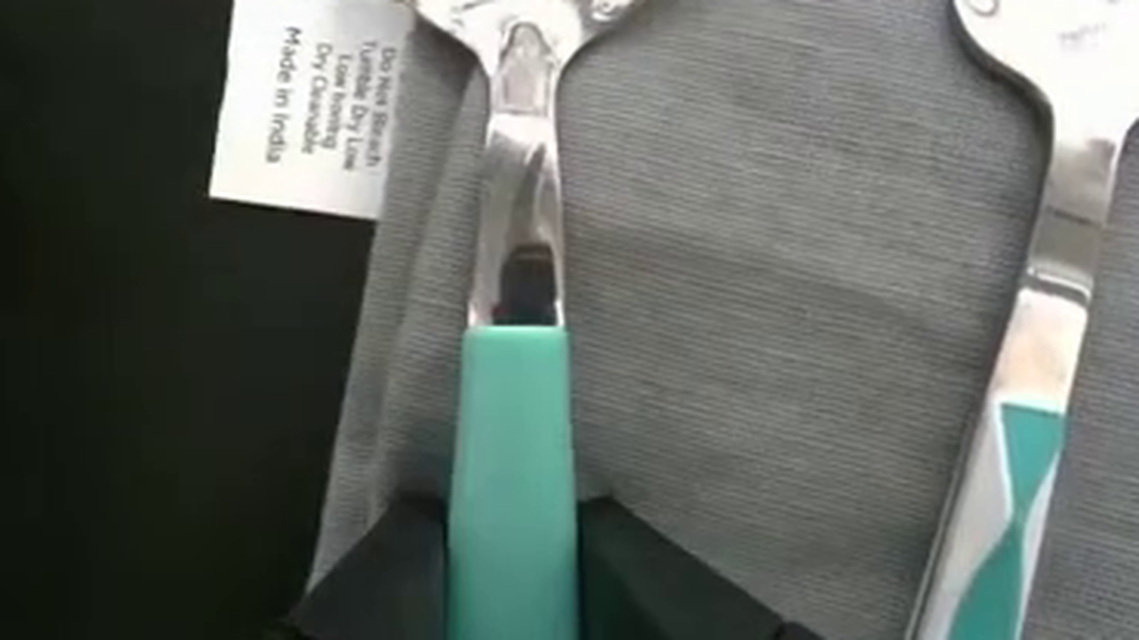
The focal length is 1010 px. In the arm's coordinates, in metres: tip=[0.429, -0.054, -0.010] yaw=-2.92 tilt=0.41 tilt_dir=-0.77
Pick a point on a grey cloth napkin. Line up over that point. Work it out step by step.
Grey cloth napkin: at (777, 296)
Spot straight below the gripper: (527, 553)
Gap right in the picture: about 0.025 m
Gap up in the picture: about 0.027 m
Picture right, in the arm's axes = (cos(yaw), sin(yaw)) = (cos(-2.92), sin(-2.92)) = (-0.976, -0.220)
Picture up, in the arm's axes = (-sin(yaw), cos(yaw)) = (0.220, -0.976)
Move = gap right * picture right + gap up * picture up = 0.025 * (-0.976, -0.220) + 0.027 * (0.220, -0.976) = (-0.018, -0.032) m
New position = tip + move = (0.429, -0.054) + (-0.018, -0.032) = (0.411, -0.086) m
Distance to move = sqrt((-0.018)^2 + (-0.032)^2) = 0.037 m
Lined up to begin with (within 0.02 m)? 0.037 >= 0.02, so no
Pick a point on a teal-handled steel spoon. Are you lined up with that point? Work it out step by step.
Teal-handled steel spoon: at (512, 389)
Spot straight below the gripper: (527, 553)
Gap right in the picture: about 0.000 m
Gap up in the picture: about 0.018 m
Picture right, in the arm's axes = (cos(yaw), sin(yaw)) = (cos(-2.92), sin(-2.92)) = (-0.976, -0.220)
Picture up, in the arm's axes = (-sin(yaw), cos(yaw)) = (0.220, -0.976)
Move = gap right * picture right + gap up * picture up = 0.000 * (-0.976, -0.220) + 0.018 * (0.220, -0.976) = (0.004, -0.018) m
New position = tip + move = (0.429, -0.054) + (0.004, -0.018) = (0.433, -0.072) m
Distance to move = sqrt(0.004^2 + (-0.018)^2) = 0.018 m
Lined up (within 0.02 m)? 0.018 < 0.02, so yes
